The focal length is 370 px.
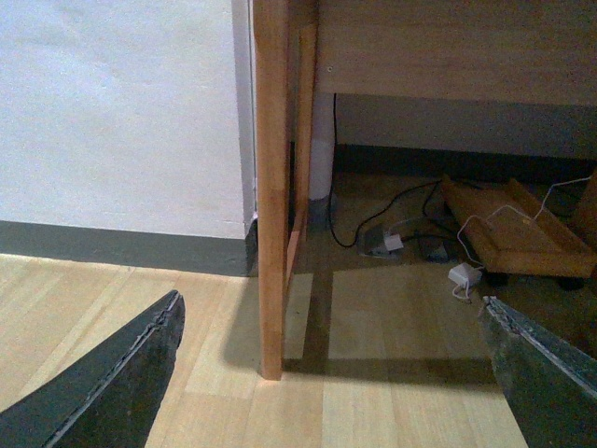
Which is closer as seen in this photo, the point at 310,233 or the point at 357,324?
the point at 357,324

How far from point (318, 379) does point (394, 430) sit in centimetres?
14.9

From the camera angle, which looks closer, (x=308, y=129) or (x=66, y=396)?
(x=66, y=396)

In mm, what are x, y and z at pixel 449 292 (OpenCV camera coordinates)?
(358, 150, 879)

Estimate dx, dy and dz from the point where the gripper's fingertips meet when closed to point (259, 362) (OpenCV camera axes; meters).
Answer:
(-0.080, 0.227, 0.591)

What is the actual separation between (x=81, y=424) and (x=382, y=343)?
28.83 inches

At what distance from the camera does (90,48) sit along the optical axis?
648 millimetres

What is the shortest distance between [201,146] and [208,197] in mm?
115

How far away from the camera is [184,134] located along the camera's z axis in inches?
28.46

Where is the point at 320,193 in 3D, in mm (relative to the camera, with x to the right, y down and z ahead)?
(60, -96, 1003)

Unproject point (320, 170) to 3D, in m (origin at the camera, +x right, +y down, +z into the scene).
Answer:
(0.057, -0.152, 0.963)

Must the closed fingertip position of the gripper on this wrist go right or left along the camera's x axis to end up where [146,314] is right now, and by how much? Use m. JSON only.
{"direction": "left", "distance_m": 0.044}

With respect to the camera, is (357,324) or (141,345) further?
(357,324)

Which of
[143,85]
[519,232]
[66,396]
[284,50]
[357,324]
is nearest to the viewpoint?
[66,396]

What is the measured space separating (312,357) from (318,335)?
55 mm

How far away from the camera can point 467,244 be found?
1.09 meters

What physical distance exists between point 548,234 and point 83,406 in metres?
1.23

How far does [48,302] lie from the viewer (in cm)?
81.6

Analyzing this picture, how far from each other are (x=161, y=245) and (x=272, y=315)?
44.9cm

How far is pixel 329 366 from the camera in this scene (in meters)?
0.69

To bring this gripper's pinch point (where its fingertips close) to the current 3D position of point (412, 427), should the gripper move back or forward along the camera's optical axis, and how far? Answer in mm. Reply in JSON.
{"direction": "forward", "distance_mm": 487}

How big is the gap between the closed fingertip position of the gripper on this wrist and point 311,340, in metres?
0.67

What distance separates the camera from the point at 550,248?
98.2 centimetres

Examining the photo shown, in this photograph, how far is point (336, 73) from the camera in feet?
2.31

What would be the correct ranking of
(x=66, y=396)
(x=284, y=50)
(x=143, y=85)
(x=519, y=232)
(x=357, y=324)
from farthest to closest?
1. (x=519, y=232)
2. (x=357, y=324)
3. (x=143, y=85)
4. (x=284, y=50)
5. (x=66, y=396)

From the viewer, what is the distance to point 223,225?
836 millimetres

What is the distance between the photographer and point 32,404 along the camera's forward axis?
6.2 centimetres
